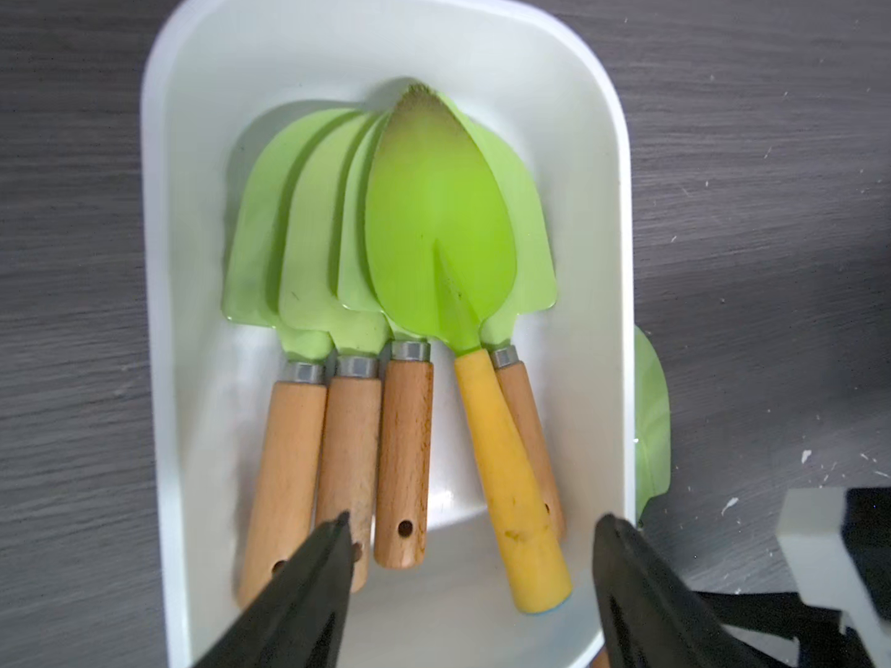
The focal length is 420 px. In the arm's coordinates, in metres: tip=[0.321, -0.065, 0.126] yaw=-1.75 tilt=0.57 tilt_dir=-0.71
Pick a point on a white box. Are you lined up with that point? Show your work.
White box: pixel (291, 34)
Spot straight below the gripper: (405, 447)
Error right in the image: about -0.042 m
Error up in the image: about 0.136 m
Image right, in the arm's axes = (cos(yaw), sin(yaw)) = (cos(-1.75), sin(-1.75)) = (-0.178, -0.984)
Image up, in the arm's axes = (-sin(yaw), cos(yaw)) = (0.984, -0.178)
Move = error right * image right + error up * image up = -0.042 * (-0.178, -0.984) + 0.136 * (0.984, -0.178) = (0.141, 0.017) m
Target = tip + move = (0.321, -0.065) + (0.141, 0.017) = (0.462, -0.048) m
Length of the move = sqrt(0.141^2 + 0.017^2) = 0.142 m
Lined up (within 0.02 m)? 0.142 >= 0.02, so no
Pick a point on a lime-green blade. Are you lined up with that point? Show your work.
Lime-green blade: pixel (312, 311)
Spot straight below the gripper: (405, 447)
Error right in the image: about -0.036 m
Error up in the image: about 0.052 m
Image right, in the arm's axes = (cos(yaw), sin(yaw)) = (cos(-1.75), sin(-1.75)) = (-0.178, -0.984)
Image up, in the arm's axes = (-sin(yaw), cos(yaw)) = (0.984, -0.178)
Move = error right * image right + error up * image up = -0.036 * (-0.178, -0.984) + 0.052 * (0.984, -0.178) = (0.058, 0.026) m
Target = tip + move = (0.321, -0.065) + (0.058, 0.026) = (0.379, -0.039) m
Length of the move = sqrt(0.058^2 + 0.026^2) = 0.064 m
Lined up (within 0.02 m)? 0.064 >= 0.02, so no
